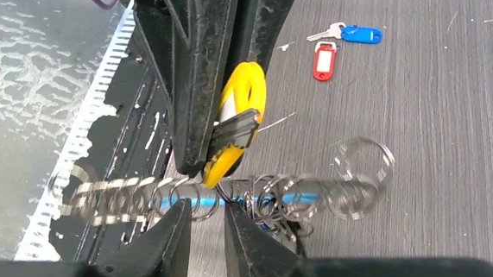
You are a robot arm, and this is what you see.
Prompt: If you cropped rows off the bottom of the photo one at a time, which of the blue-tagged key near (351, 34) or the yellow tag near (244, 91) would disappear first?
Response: The yellow tag.

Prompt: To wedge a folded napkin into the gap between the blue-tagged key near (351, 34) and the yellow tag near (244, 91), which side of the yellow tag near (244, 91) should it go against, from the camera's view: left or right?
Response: Right.

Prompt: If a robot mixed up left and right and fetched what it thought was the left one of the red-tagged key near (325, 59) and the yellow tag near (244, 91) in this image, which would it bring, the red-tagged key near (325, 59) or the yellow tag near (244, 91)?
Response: The red-tagged key.

